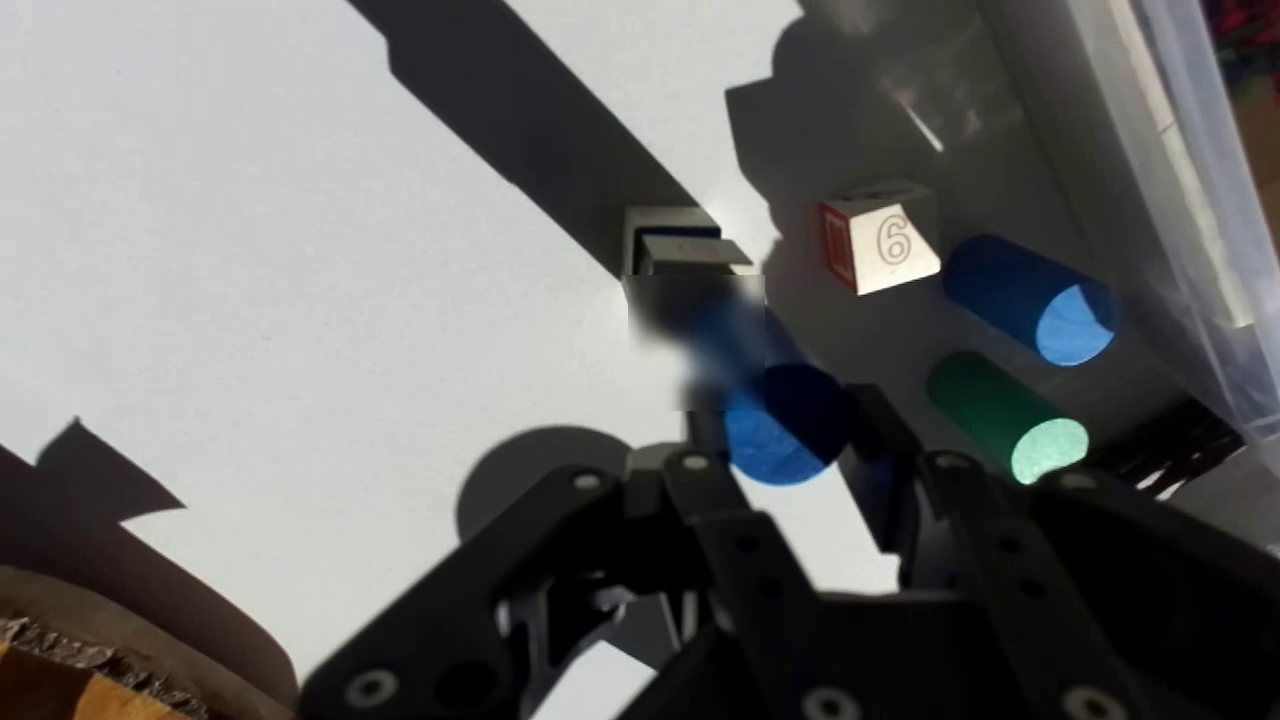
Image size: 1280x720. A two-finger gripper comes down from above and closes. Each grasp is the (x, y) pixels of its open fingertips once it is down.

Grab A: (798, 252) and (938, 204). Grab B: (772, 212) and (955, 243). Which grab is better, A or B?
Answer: A

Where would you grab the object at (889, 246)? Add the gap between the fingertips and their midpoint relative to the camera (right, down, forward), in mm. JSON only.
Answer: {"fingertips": [[839, 321], [895, 125]], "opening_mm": 73, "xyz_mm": [81, -49, 268]}

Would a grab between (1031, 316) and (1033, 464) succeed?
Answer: No

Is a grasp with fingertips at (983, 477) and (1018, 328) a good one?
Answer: No

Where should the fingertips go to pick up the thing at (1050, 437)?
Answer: [[917, 425], [1082, 385]]

